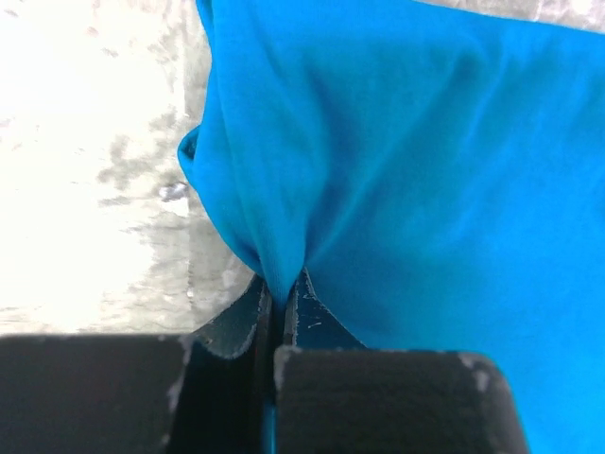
Now find how far point x=71, y=433 is from point x=350, y=198. Give it in centimetres.

They're about 11.8cm apart.

Quick one: depth of point x=71, y=433 (centimetres)?

Point x=71, y=433 sits about 2.9cm away.

Point x=424, y=113 is less than 7.8cm from camera, true?

Nope

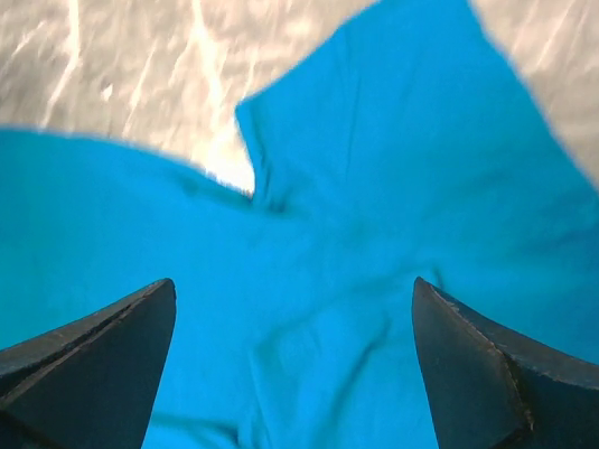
Now find how far point x=178, y=200 is from point x=311, y=352. Give it in centimetres.

They're about 14.8cm apart.

Quick one: depth of point x=275, y=211 (centimetres)?

Point x=275, y=211 sits about 31.0cm away.

Point x=236, y=103 is less than 20cm from camera, true?

Nope

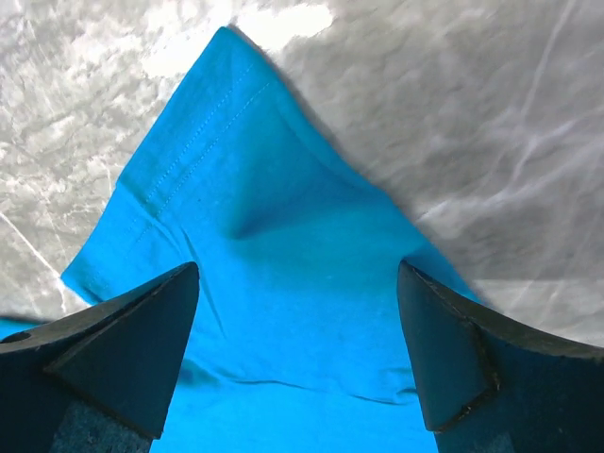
Now find how far point x=499, y=262 is from point x=188, y=216. Give it in centimetres.

They're about 12.7cm apart.

Quick one: depth of point x=188, y=216 (centimetres)?

Point x=188, y=216 sits about 16.1cm away.

Point x=304, y=414 is less than 14cm from camera, true?

Nope

